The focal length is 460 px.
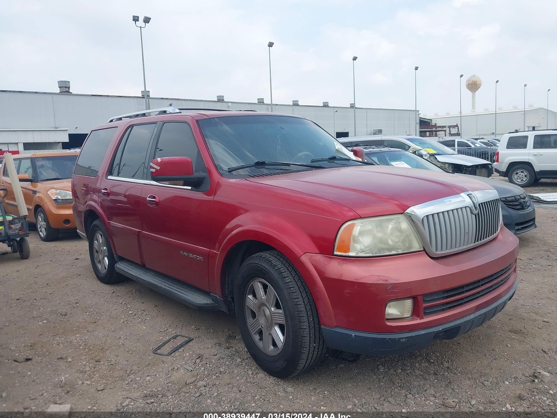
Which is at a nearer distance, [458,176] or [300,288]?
[300,288]

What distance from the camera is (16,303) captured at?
199 inches

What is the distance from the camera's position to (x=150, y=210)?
4242mm

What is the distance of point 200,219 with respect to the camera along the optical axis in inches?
143

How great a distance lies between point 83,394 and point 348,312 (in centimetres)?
189

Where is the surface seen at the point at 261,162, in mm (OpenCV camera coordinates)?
(-135, -378, 3746)

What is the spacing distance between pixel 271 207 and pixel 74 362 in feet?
6.62

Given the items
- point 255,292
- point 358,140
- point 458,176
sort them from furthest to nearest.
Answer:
point 358,140
point 458,176
point 255,292

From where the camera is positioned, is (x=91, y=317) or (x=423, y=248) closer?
(x=423, y=248)

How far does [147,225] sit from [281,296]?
6.34 ft

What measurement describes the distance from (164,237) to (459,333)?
2.54 meters

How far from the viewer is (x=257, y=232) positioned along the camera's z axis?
3.08 m

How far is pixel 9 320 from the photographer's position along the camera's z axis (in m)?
4.53

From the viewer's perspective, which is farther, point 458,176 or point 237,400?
point 458,176

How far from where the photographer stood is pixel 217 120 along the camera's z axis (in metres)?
4.10

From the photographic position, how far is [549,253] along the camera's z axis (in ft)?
20.6

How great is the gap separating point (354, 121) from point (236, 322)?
50.3 metres

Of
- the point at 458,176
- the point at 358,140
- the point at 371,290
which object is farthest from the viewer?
the point at 358,140

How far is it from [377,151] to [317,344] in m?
6.39

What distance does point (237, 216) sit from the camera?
3.30m

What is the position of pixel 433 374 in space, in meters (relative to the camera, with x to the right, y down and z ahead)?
(1.07, 1.14, 3.17)

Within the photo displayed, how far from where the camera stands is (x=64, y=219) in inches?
336

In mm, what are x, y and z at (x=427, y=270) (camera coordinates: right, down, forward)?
(858, 357, 2652)
